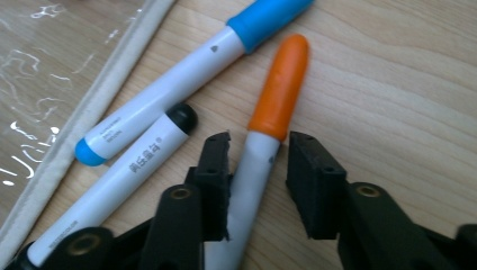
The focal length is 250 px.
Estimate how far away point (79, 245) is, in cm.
5.3
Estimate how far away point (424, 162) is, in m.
0.108
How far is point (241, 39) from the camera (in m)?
0.107
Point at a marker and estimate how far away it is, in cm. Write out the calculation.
Location: (276, 106)
Edge pixels: (244, 149), (273, 159)
Apparent span = sqrt((273 - 244)^2 + (159 - 149)^2) = 31 px
Physical span ≈ 1.3 cm
Depth = focal length * physical span / apparent span = 250 * 1.3 / 31 = 10.5 cm
